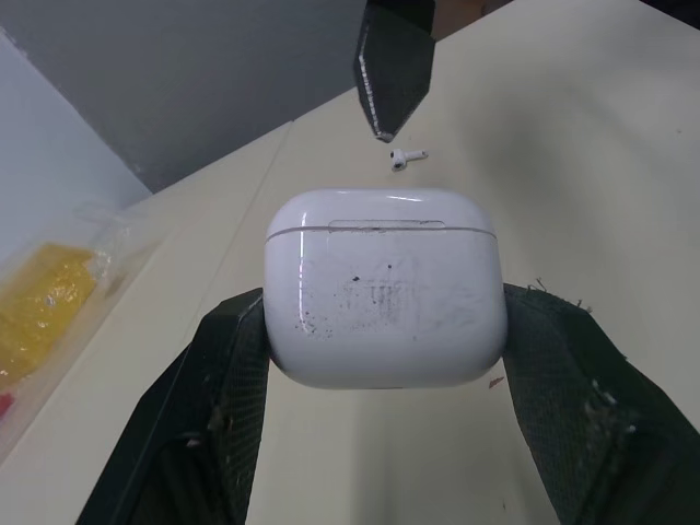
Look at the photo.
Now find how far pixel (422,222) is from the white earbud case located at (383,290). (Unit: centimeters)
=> 1.7 cm
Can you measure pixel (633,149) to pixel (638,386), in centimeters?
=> 21.3 cm
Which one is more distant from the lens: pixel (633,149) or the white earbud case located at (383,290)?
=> pixel (633,149)
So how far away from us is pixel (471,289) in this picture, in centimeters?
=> 8.6 cm
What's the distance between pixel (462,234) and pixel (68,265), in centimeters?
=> 54.0 cm
